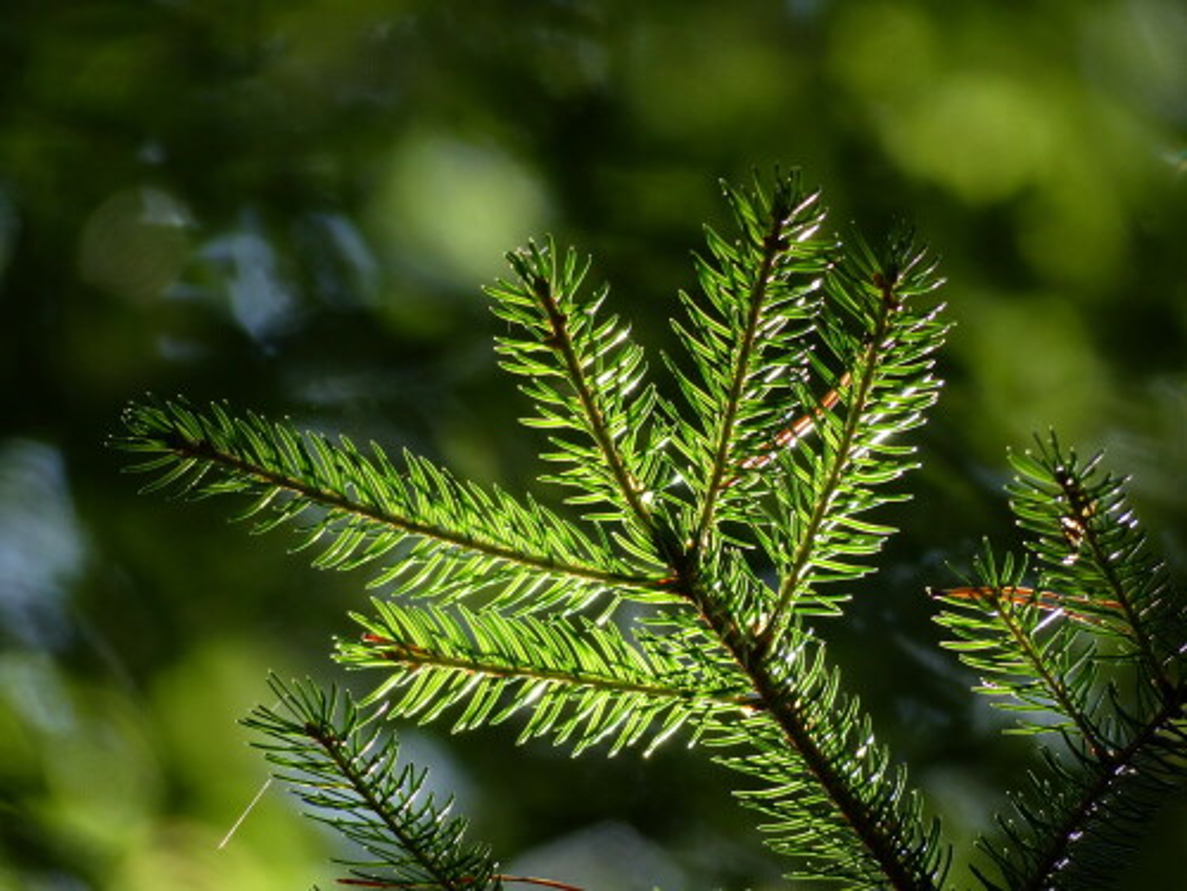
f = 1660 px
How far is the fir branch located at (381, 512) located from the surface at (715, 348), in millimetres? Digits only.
66
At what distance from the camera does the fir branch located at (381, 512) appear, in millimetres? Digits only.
294
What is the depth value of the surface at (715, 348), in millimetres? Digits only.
290
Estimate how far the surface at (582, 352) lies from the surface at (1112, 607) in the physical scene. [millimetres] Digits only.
102
